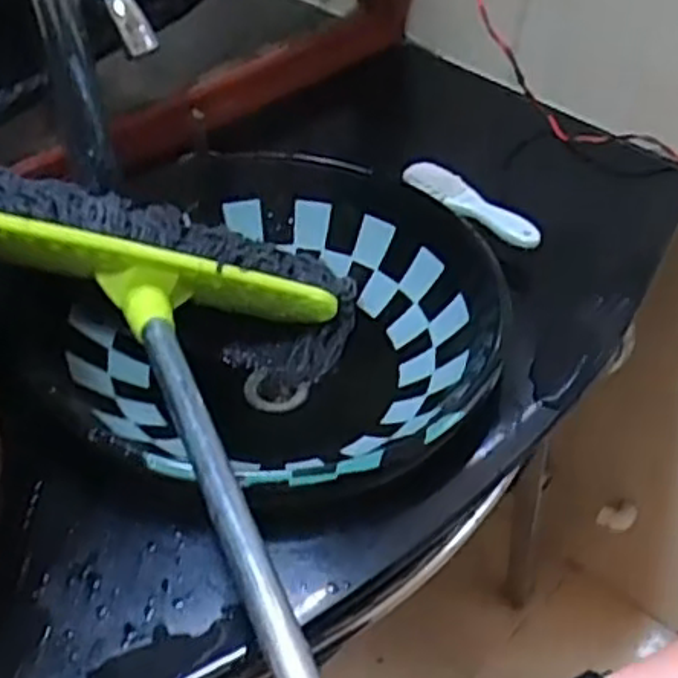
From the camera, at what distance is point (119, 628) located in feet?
1.840

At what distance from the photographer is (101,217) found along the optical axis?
0.685 metres

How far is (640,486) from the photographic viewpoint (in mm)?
1263

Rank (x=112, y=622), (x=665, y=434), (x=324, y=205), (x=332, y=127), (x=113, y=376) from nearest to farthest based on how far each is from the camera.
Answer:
(x=112, y=622)
(x=113, y=376)
(x=324, y=205)
(x=332, y=127)
(x=665, y=434)

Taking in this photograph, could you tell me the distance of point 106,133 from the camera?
829 millimetres

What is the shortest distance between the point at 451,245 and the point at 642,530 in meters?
0.714

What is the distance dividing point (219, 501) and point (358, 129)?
0.664m

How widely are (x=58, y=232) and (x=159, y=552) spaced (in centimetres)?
24.3

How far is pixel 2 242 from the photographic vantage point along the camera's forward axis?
64.8 centimetres

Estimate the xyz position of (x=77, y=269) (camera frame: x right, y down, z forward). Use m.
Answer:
(-0.204, -0.052, 0.701)

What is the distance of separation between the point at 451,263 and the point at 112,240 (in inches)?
11.97

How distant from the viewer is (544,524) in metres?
1.337

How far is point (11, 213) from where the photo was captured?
0.641 meters

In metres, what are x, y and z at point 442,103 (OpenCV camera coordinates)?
(0.127, -0.284, 1.079)

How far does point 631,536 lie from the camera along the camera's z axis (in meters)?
1.298

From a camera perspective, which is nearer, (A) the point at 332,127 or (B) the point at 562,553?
(A) the point at 332,127

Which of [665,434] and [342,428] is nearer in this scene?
[342,428]

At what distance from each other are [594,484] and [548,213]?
0.528 meters

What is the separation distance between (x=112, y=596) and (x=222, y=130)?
589mm

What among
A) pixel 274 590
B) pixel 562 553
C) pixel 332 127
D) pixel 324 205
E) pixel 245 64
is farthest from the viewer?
pixel 562 553

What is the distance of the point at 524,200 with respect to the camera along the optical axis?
95.1 cm

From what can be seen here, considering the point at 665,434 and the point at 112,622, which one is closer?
the point at 112,622

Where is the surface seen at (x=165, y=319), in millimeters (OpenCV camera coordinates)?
(-134, -13, 689)
